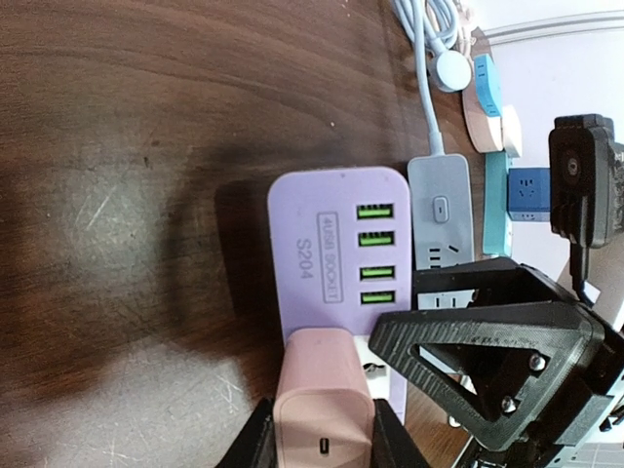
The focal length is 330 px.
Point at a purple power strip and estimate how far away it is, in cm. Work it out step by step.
Position in the image: (334, 229)
Edges: (273, 256), (410, 248)
Span in the image = √((410 - 273)² + (256 - 248)²) = 137 px
Actual span ≈ 4.8 cm
Distance = focal length × actual span / span in the image = 330 × 4.8 / 137 = 11.6 cm
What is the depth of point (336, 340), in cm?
10.9
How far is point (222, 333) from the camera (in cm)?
13.2
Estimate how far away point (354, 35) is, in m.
0.19
